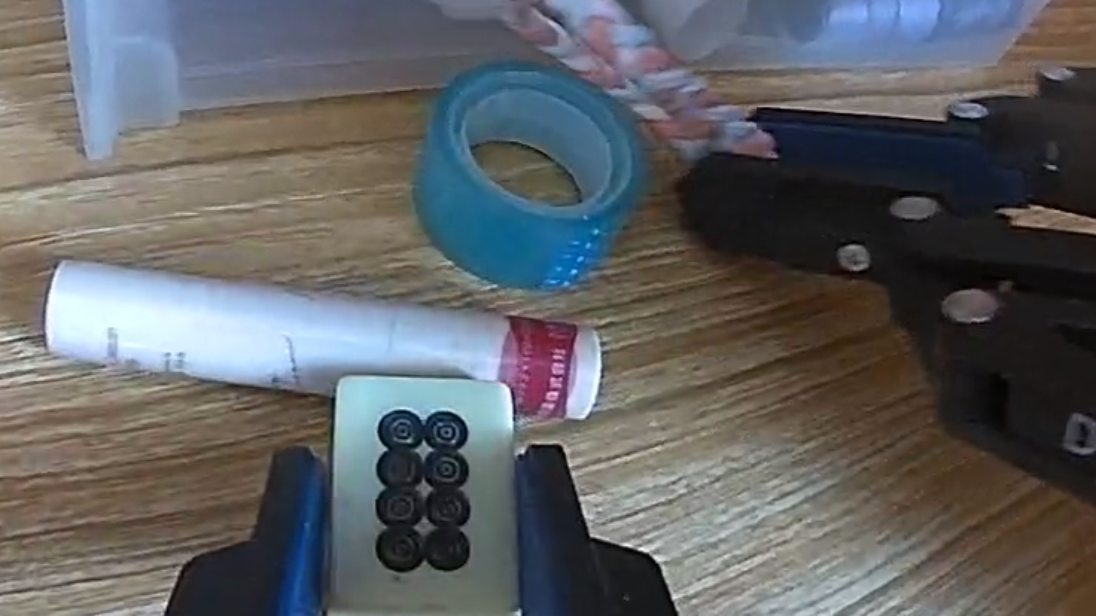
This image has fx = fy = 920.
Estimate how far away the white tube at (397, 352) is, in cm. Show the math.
Actual size ≈ 8.2 cm
Edge pixels: (47, 309), (601, 378)
Size in the image = √((601 - 47)² + (378 - 309)²) = 558 px
Depth = focal length × actual size / size in the image = 920 × 8.2 / 558 = 13.5 cm
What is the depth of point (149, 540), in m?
0.122
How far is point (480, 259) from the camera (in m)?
0.156
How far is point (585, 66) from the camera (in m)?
0.145
